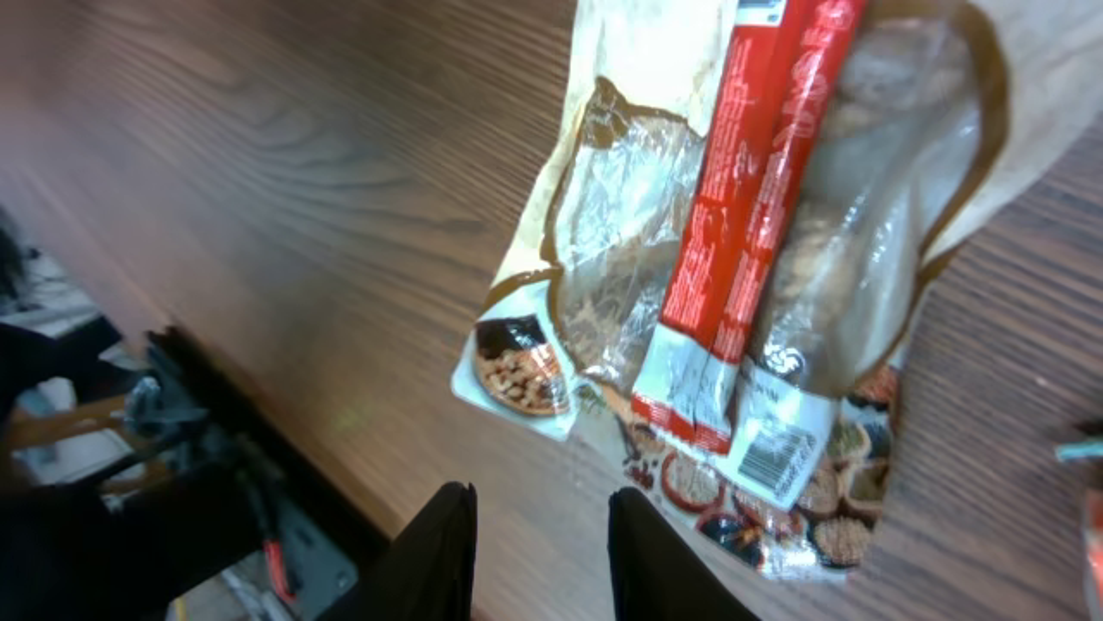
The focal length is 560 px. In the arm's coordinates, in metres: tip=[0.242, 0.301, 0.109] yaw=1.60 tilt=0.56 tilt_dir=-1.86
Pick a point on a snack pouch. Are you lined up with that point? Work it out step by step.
Snack pouch: at (967, 97)
Spot straight below the gripper: (690, 369)
Offset right in the picture ≈ 0.056 m
Offset up in the picture ≈ 0.073 m
Picture right, in the arm's axes = (cos(yaw), sin(yaw)) = (cos(1.60), sin(1.60)) = (-0.029, 1.000)
Picture up, in the arm's axes = (-sin(yaw), cos(yaw)) = (-1.000, -0.029)
Move = offset right × picture right + offset up × picture up = 0.056 × (-0.029, 1.000) + 0.073 × (-1.000, -0.029) = (-0.075, 0.054) m
Goal = tip + move = (0.242, 0.301) + (-0.075, 0.054) = (0.167, 0.355) m
Distance to move = √((-0.075)² + 0.054²) = 0.092 m
Lined up (within 0.02 m)? 0.092 ≥ 0.02, so no
